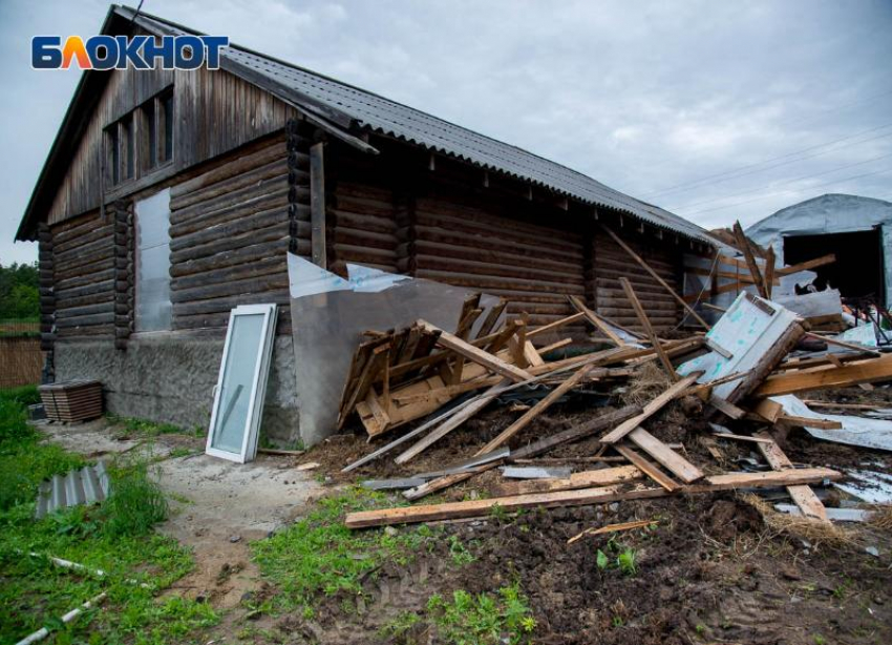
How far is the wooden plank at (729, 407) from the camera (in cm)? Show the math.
Endpoints: (709, 399), (743, 417)
Actual size ≈ 38.5 cm
Size in the image = √((743 − 709)² + (417 − 399)²) = 38 px
Focal length ≈ 520 px
Depth = focal length × actual size / size in the image = 520 × 38.5 / 38 = 526.8 cm
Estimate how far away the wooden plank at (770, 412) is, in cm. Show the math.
Endpoints: (756, 404), (782, 416)
Actual size ≈ 28.4 cm
Size in the image = √((782 − 756)² + (416 − 404)²) = 29 px
Depth = focal length × actual size / size in the image = 520 × 28.4 / 29 = 509.2 cm
